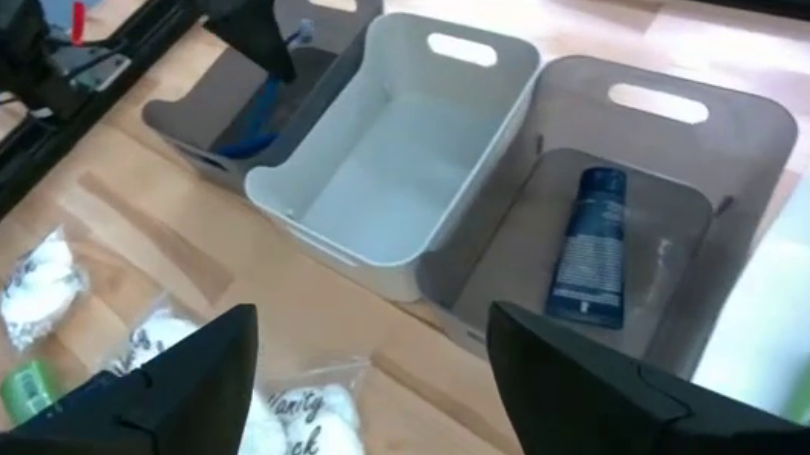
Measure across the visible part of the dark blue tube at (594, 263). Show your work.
Actual size ~ 10.3 cm
Edges: (582, 322), (614, 169)
Size in the image = sqrt((614 - 582)**2 + (322 - 169)**2) = 156 px
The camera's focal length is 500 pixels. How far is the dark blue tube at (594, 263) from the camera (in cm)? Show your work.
Depth = focal length * actual size / size in the image = 500 * 10.3 / 156 = 33.0 cm
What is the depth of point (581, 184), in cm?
34.0
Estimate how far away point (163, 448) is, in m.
0.062
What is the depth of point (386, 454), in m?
0.315
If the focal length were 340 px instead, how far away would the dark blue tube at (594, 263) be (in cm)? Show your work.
Depth = focal length * actual size / size in the image = 340 * 10.3 / 156 = 22.4 cm
